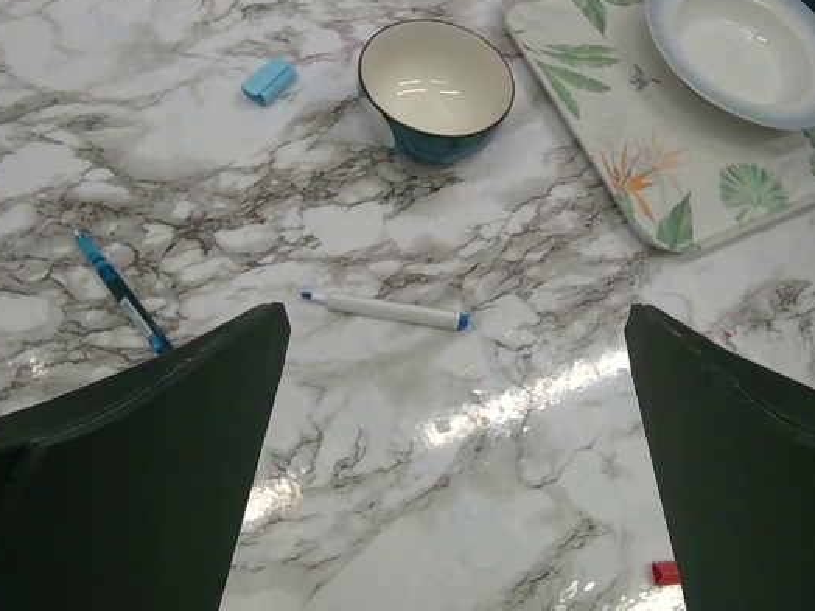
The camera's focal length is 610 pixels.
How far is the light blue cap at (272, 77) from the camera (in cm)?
48.8
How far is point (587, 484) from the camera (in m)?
0.391
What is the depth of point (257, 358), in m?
0.133
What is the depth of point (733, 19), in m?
0.619
